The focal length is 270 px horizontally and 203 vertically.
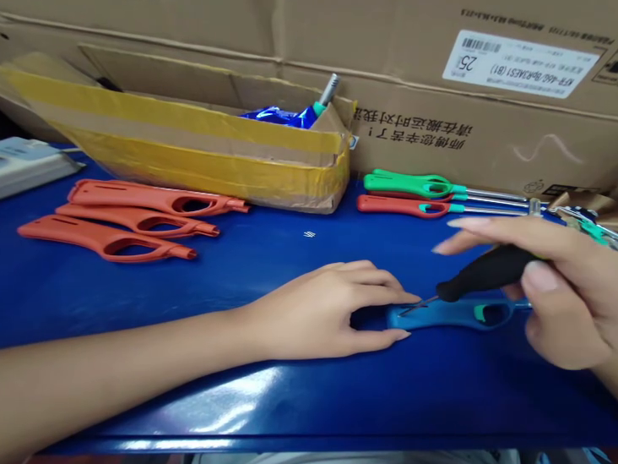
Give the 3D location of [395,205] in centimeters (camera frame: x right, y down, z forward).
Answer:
(11.7, -4.8, 35.1)

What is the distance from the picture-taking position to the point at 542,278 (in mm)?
98

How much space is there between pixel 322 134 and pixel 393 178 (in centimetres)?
16.9

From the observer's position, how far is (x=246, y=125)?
250mm

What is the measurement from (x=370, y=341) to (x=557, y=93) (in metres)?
0.386

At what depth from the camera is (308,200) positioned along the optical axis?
0.319 metres

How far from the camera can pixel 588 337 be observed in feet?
0.298

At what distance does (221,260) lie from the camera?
0.305 metres

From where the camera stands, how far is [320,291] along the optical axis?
0.199 metres

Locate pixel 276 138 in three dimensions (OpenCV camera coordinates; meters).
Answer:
(-0.024, -0.106, 0.250)

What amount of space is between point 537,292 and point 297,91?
33.4 centimetres

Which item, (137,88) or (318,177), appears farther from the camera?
(137,88)

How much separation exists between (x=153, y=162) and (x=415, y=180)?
0.309m

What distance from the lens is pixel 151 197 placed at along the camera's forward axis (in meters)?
0.335

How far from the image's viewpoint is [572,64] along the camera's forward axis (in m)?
0.226

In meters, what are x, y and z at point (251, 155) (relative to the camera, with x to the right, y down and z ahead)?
(-0.049, -0.093, 0.276)

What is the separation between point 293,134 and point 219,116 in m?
0.061

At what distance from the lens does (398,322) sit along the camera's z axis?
0.223 m

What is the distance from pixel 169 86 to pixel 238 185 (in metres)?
0.166
